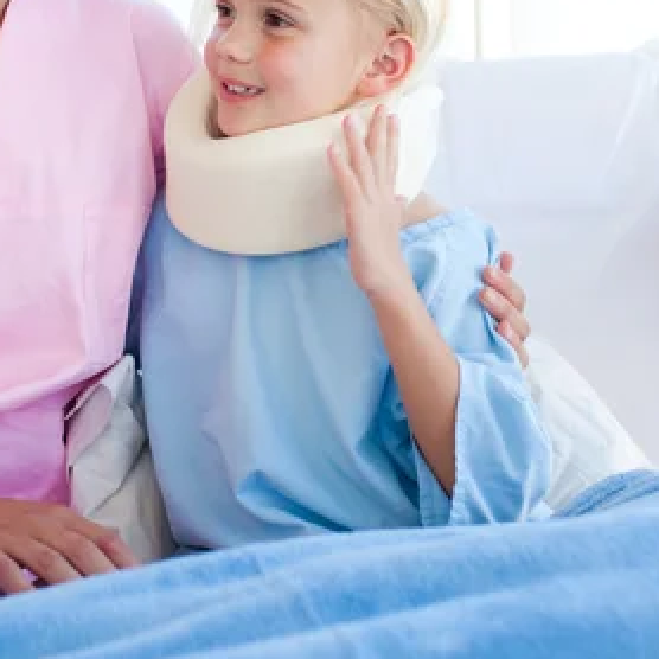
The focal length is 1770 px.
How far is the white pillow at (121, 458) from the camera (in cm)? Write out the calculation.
Edge pixels: (107, 370), (147, 563)
Actual size ≈ 18.3 cm
Apparent size = sqrt((147 - 107)^2 + (563 - 370)^2) = 197 px
Distance from the camera = focal length * actual size / apparent size = 1770 * 18.3 / 197 = 164.4 cm
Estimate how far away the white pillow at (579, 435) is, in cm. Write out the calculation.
Edge pixels: (529, 336), (601, 481)
Actual size ≈ 15.8 cm
Apparent size = sqrt((601 - 529)^2 + (481 - 336)^2) = 162 px
Distance from the camera = focal length * actual size / apparent size = 1770 * 15.8 / 162 = 172.6 cm
